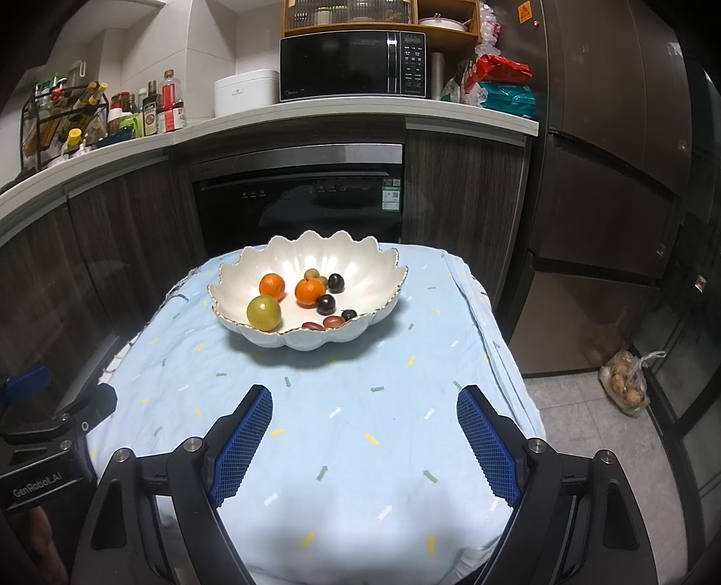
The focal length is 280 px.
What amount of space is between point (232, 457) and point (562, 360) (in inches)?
41.44

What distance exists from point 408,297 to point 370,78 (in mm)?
665

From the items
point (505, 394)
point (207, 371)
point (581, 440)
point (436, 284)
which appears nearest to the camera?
point (505, 394)

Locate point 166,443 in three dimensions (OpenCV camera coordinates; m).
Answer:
(-0.211, 0.139, 0.215)

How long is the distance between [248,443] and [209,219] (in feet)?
2.58

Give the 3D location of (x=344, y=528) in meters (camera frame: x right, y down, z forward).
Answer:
(-0.017, 0.172, 0.172)

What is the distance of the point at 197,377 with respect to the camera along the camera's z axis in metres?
0.29

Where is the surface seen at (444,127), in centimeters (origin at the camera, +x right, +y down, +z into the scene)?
(18.2, -42.7, 52.3)

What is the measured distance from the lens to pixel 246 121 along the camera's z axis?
49.6 cm

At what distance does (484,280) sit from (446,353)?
52.4 cm

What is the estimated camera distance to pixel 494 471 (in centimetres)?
7.2

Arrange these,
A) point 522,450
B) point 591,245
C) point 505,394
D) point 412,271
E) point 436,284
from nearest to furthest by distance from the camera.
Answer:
point 522,450 → point 505,394 → point 436,284 → point 412,271 → point 591,245

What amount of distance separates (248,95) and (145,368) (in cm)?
86.4

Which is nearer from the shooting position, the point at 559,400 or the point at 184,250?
the point at 184,250

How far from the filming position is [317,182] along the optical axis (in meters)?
0.62

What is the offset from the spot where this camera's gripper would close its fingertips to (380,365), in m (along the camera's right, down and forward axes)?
(0.015, 0.026, 0.193)

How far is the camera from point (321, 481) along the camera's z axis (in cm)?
20.6

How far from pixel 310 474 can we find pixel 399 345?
192mm

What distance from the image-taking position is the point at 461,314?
39.5 cm

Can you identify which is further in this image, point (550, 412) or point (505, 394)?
point (550, 412)

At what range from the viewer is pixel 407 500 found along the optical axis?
192 mm

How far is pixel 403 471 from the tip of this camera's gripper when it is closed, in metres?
0.14

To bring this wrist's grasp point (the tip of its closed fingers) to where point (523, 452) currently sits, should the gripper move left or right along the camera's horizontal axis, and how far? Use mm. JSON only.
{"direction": "right", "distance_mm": 46}

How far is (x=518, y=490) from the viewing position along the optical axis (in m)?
0.06

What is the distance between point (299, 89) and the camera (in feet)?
2.00

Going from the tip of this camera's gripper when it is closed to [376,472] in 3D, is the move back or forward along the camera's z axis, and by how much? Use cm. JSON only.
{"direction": "forward", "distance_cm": 8.5}

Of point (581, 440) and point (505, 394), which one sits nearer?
point (505, 394)
